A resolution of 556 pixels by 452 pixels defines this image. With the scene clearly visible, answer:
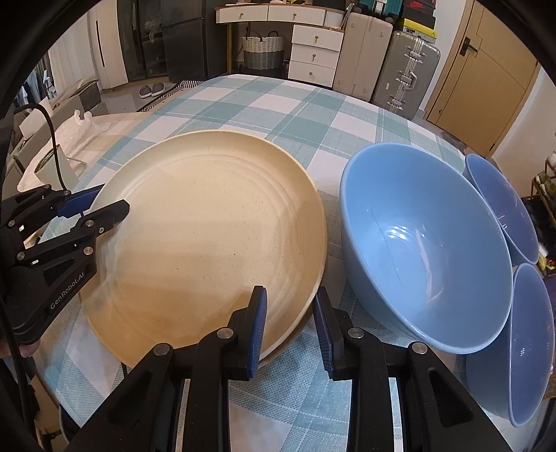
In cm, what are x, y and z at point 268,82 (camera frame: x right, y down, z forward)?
(-4.9, -39.6, 43.1)

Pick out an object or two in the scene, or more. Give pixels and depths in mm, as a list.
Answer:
- checked tablecloth (278, 111): 344 mm

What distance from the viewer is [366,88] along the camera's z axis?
1323mm

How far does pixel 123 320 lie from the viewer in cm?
13.2

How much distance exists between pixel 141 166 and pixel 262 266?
0.549ft

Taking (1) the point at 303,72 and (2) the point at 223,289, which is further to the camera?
(1) the point at 303,72

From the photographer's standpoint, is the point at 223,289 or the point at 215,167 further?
the point at 215,167

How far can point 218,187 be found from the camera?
0.187 meters

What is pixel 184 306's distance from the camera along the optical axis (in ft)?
0.482

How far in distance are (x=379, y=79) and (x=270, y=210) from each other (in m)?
1.784

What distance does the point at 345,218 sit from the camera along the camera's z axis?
114 mm

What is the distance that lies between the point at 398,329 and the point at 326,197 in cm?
17.3

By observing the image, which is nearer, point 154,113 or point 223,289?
point 223,289

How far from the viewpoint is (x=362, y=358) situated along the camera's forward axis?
6.2 centimetres

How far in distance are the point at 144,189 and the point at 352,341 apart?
0.223 m

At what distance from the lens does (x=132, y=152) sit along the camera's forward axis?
26.6 cm

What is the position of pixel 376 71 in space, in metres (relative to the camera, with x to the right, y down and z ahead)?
(0.689, -1.301, 1.164)

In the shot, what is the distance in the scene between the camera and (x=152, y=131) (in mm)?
296
